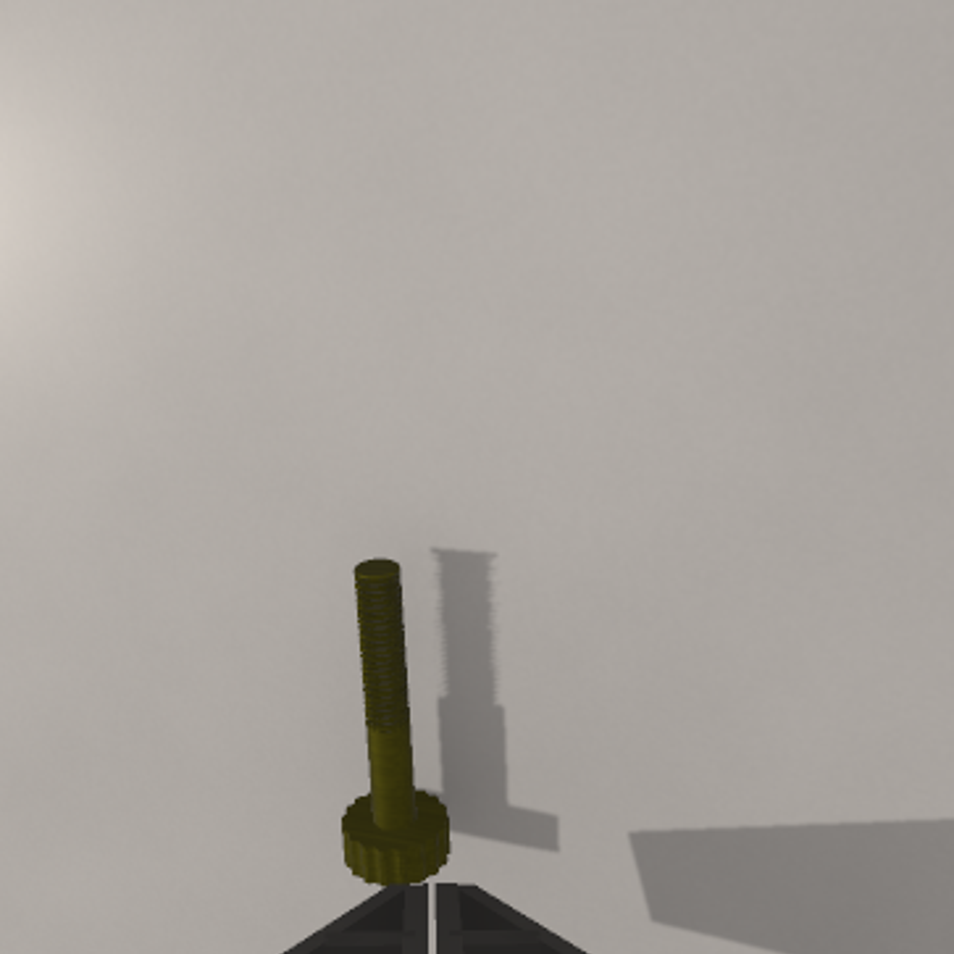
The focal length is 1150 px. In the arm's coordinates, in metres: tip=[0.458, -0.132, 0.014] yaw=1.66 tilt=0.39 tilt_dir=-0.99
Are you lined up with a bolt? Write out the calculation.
Bolt: pixel (392, 816)
Spot straight below the gripper: (478, 839)
Gap right in the picture ~ -0.007 m
Gap up in the picture ~ 0.008 m
Picture right, in the arm's axes = (cos(yaw), sin(yaw)) = (cos(1.66), sin(1.66)) = (-0.089, 0.996)
Picture up, in the arm's axes = (-sin(yaw), cos(yaw)) = (-0.996, -0.089)
Move = gap right * picture right + gap up * picture up = -0.007 * (-0.089, 0.996) + 0.008 * (-0.996, -0.089) = (-0.007, -0.008) m
Target = tip + move = (0.458, -0.132) + (-0.007, -0.008) = (0.451, -0.140) m
Distance to move = sqrt((-0.007)**2 + (-0.008)**2) = 0.011 m
Lined up (within 0.02 m)? 0.011 < 0.02, so yes
